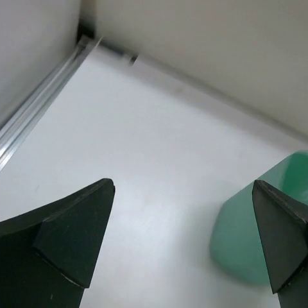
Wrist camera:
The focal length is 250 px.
is the bin seen at (244, 237) more right than the gripper fingers
True or false?
Answer:
true
Along the approach vector, what's the offset from the TCP to the bin seen at (244, 237)?
Answer:
8.9 cm
